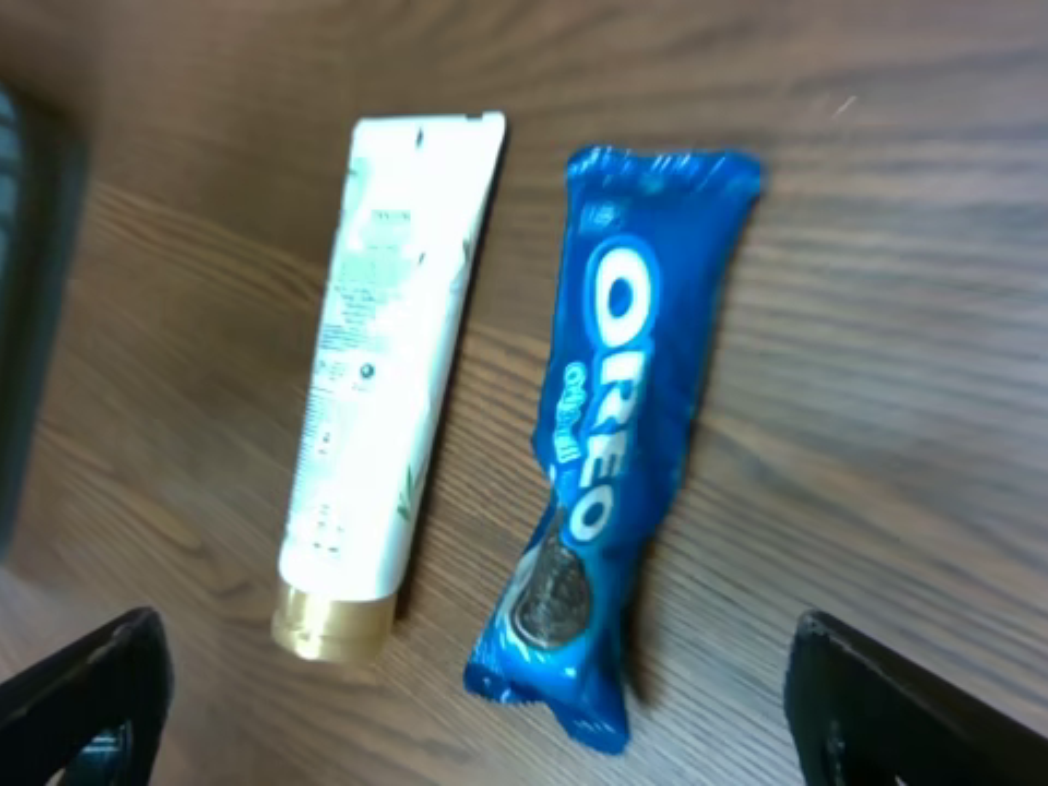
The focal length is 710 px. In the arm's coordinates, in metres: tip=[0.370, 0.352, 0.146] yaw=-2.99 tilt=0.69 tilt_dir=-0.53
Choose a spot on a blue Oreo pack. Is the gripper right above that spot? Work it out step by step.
Blue Oreo pack: pixel (658, 206)
Spot straight below the gripper: (737, 496)
Error right in the image ≈ -0.017 m
Error up in the image ≈ 0.088 m
Image right, in the arm's axes = (cos(yaw), sin(yaw)) = (cos(-2.99), sin(-2.99)) = (-0.989, -0.151)
Image up, in the arm's axes = (-sin(yaw), cos(yaw)) = (0.151, -0.989)
Move = error right * image right + error up * image up = -0.017 * (-0.989, -0.151) + 0.088 * (0.151, -0.989) = (0.030, -0.084) m
Target = tip + move = (0.370, 0.352) + (0.030, -0.084) = (0.400, 0.268) m
Length of the move = sqrt(0.030^2 + (-0.084)^2) = 0.089 m
Lined up (within 0.02 m)? 0.089 >= 0.02, so no
